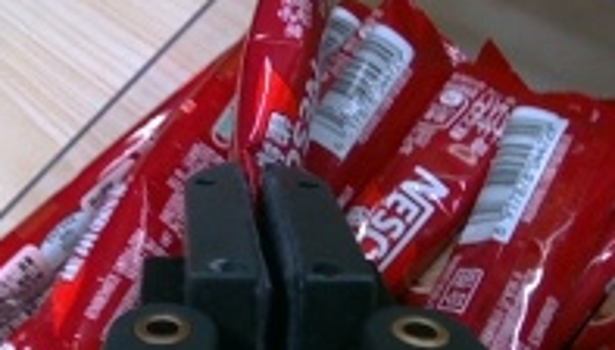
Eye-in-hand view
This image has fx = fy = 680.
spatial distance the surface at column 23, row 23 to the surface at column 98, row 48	0.04m.
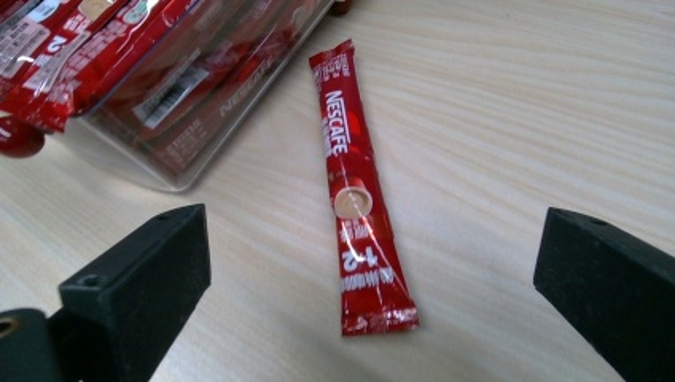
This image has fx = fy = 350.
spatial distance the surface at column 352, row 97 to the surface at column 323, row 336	0.11m.
